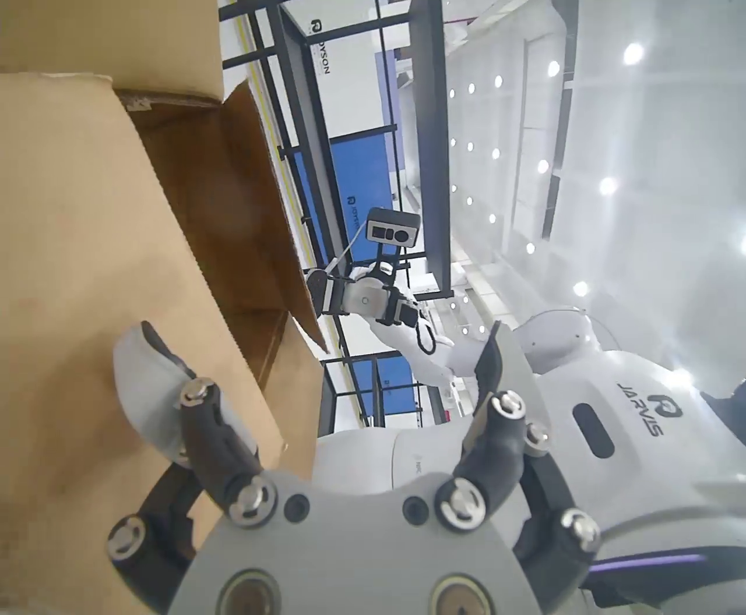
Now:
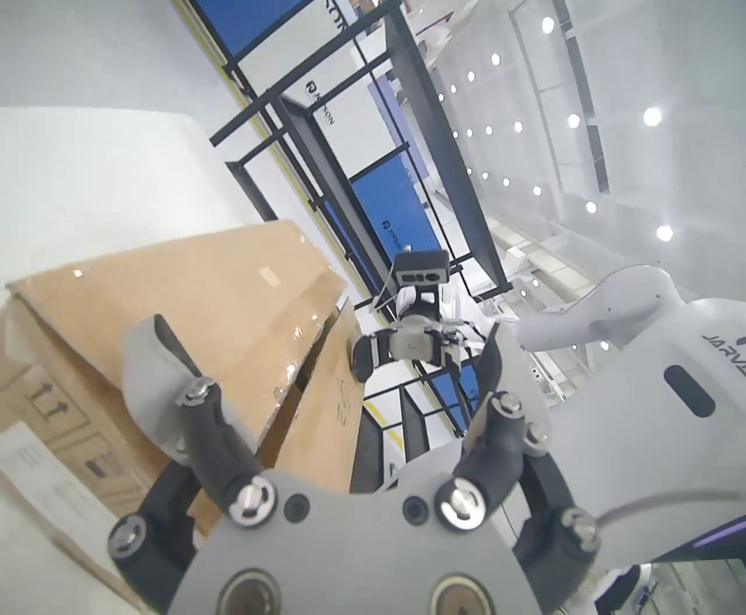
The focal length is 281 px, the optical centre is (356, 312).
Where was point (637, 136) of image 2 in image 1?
[589, 198]
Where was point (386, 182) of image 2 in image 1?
[364, 158]
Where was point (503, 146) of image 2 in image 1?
[477, 166]
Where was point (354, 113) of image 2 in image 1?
[352, 71]
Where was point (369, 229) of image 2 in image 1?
[335, 196]
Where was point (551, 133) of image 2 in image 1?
[521, 170]
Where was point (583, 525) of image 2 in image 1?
on the gripper
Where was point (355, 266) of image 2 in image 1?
[309, 232]
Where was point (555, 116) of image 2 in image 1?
[529, 156]
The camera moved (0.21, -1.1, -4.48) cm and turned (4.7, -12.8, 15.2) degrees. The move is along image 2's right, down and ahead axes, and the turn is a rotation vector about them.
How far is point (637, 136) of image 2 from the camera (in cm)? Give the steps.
In image 1: (589, 198)
Lens distortion: too large to triangulate
Depth by eye ≈ 356.1 cm
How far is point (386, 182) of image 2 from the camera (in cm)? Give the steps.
In image 1: (364, 158)
Lens distortion: small
With the camera's turn undone = (364, 158) rotated by (-4.7, 12.8, -15.2) degrees = (389, 180)
Shift in x = 389 − 386 = 3 px, too small to triangulate
Depth by eye ≈ 279.7 cm
